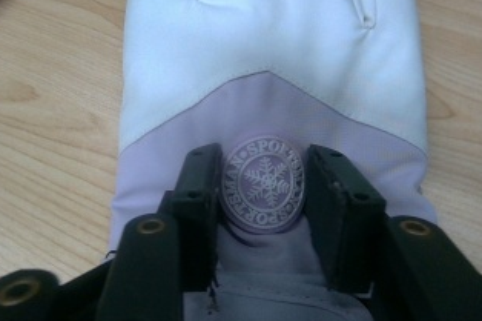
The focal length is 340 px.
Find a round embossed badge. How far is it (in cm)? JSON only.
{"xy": [263, 178], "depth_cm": 9.7}
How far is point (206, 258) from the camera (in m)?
0.07
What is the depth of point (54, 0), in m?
0.17
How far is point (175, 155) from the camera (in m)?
0.10
